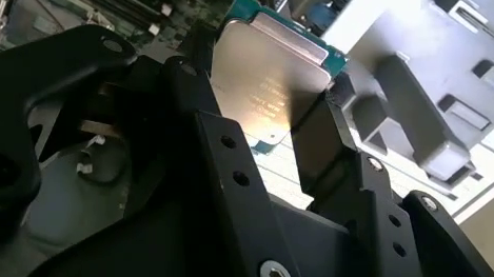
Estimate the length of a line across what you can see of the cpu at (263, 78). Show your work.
Actual size ≈ 4.1 cm
Opposite edges: (214, 47), (308, 108)
Size in pixels = √((308 - 214)² + (108 - 47)²) = 112 px
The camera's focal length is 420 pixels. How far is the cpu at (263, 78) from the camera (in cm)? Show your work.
Depth = focal length · actual size / size in pixels = 420 · 4.1 / 112 = 15.4 cm
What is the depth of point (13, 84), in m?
0.08
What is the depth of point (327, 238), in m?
0.09
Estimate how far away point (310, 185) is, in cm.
13.0
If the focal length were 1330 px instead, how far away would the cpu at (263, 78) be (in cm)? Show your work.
Depth = focal length · actual size / size in pixels = 1330 · 4.1 / 112 = 48.7 cm
